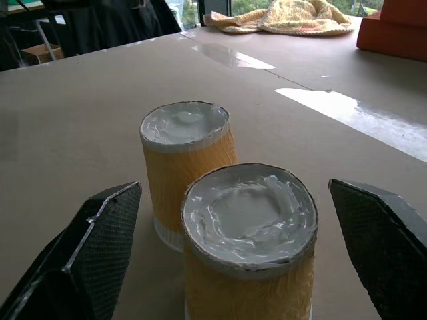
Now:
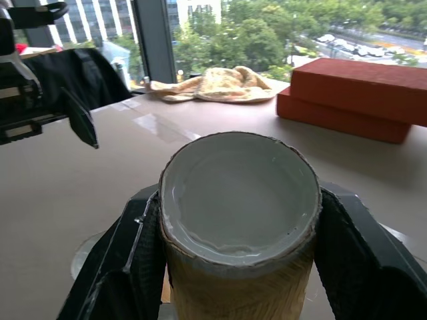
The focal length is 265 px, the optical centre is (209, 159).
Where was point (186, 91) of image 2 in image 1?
[249, 23]
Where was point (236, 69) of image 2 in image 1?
[308, 0]
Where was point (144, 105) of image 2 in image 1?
[203, 36]
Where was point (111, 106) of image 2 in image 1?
[168, 36]
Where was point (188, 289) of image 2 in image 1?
on the gripper
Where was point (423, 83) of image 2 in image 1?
out of view
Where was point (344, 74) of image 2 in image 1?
out of view
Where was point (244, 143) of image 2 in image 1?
moved
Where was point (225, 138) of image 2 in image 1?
moved
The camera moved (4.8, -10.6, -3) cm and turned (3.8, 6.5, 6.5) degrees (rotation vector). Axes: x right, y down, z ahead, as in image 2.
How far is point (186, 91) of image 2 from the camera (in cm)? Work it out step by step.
Match in image 1: (249, 23)
Lens distortion: small
Without the rotation = (249, 23) rotated by (-3.8, -6.5, -6.5) degrees = (204, 44)
Disparity in y = 44 - 91 = -47 px
Pixels from centre = 44 - 159 = -115 px
Depth = (focal length * move down - pixels from centre * move ahead) / disparity = (265 * (-10.6) - (-115) * (-3)) / (-47) = (-2809 - 345) / (-47) = -3154 / (-47) = 67.1 cm
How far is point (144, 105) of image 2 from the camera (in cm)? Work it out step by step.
Match in image 1: (203, 36)
Lens distortion: small
Without the rotation = (203, 36) rotated by (-3.8, -6.5, -6.5) degrees = (161, 59)
Disparity in y = 59 - 105 = -46 px
Pixels from centre = 59 - 159 = -100 px
Depth = (focal length * move down - pixels from centre * move ahead) / disparity = (265 * (-10.6) - (-100) * (-3)) / (-46) = (-2809 - 300) / (-46) = -3109 / (-46) = 67.6 cm
